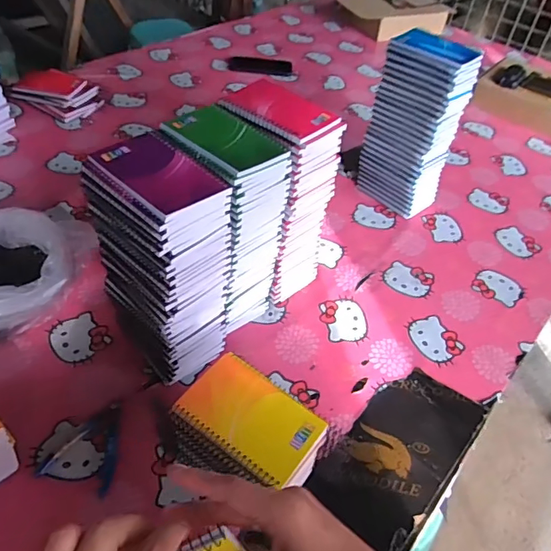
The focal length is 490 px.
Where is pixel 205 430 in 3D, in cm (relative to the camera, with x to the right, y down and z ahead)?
(-6.6, 14.6, 45.7)

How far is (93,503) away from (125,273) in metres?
0.26

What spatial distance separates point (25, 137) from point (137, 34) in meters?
1.51

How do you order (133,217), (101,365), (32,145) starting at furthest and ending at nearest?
(32,145) > (101,365) > (133,217)

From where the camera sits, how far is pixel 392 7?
163.9 cm

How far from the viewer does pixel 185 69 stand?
4.390 feet

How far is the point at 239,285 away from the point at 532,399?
5.055 feet

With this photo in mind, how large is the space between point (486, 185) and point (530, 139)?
0.30 m

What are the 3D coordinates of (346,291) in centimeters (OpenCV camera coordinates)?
(11.6, 2.7, 79.4)

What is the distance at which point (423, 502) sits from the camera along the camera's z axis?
1.864ft

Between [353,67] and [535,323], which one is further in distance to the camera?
[353,67]

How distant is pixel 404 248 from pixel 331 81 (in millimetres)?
678

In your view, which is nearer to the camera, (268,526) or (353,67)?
(268,526)

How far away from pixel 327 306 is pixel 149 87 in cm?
82.9

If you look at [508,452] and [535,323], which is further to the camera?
[508,452]

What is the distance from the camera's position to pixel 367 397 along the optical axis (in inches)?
25.79

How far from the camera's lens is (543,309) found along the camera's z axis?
31.74 inches

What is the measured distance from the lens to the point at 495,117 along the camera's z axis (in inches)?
49.40

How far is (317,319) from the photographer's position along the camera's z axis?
0.75m

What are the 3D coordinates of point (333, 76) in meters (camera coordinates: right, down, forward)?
(0.162, -0.550, 1.359)

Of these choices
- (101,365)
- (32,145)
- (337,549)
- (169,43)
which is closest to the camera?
(337,549)

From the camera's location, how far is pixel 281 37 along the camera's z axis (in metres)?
1.56

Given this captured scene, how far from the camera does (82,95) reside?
3.663ft
